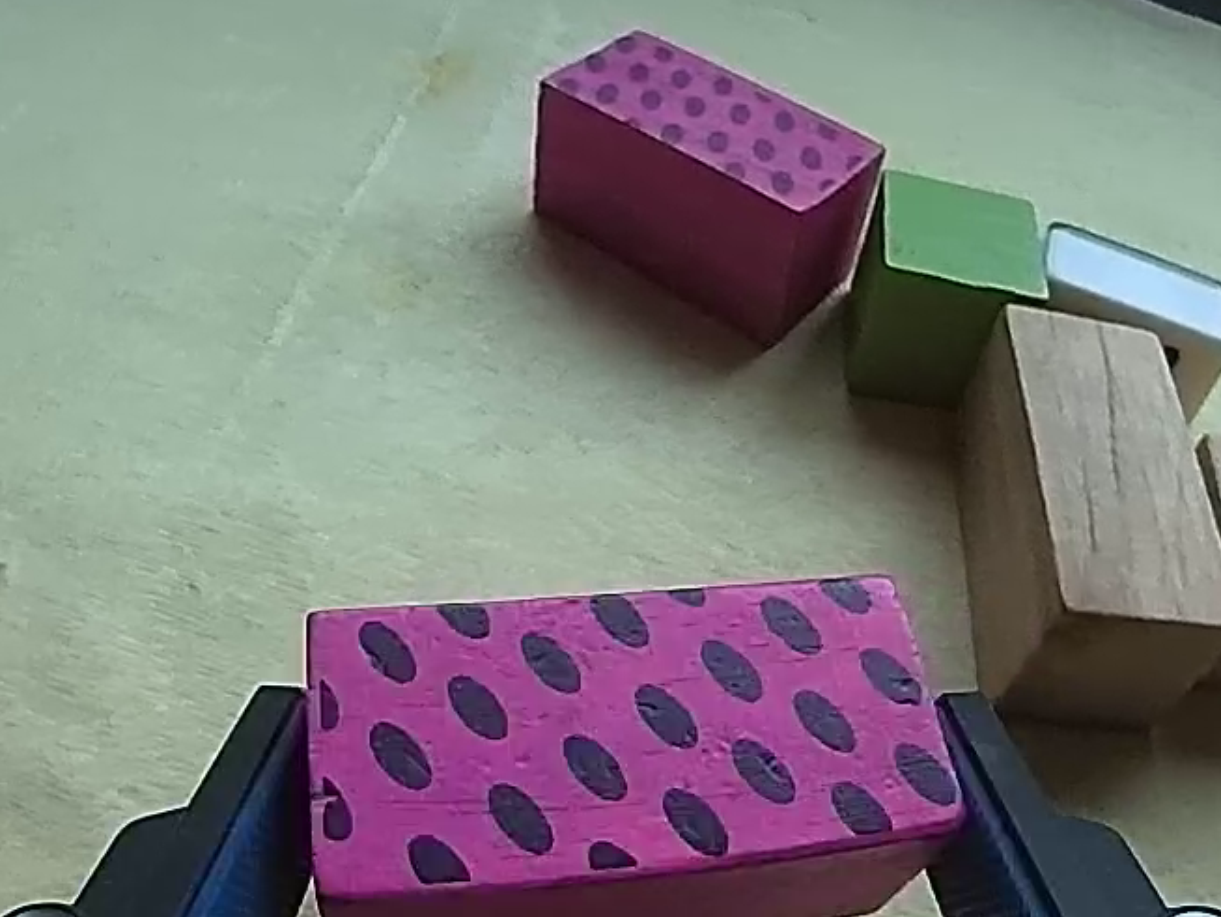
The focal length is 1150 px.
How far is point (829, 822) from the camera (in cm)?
9.4
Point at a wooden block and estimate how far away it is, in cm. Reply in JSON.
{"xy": [1094, 555], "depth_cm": 14.2}
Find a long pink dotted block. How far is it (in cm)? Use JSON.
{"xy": [587, 774], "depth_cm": 9.5}
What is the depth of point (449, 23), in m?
0.276
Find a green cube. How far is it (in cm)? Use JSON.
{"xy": [949, 251], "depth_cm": 18.4}
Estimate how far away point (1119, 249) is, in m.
0.191
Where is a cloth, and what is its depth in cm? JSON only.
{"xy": [129, 310], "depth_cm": 19.5}
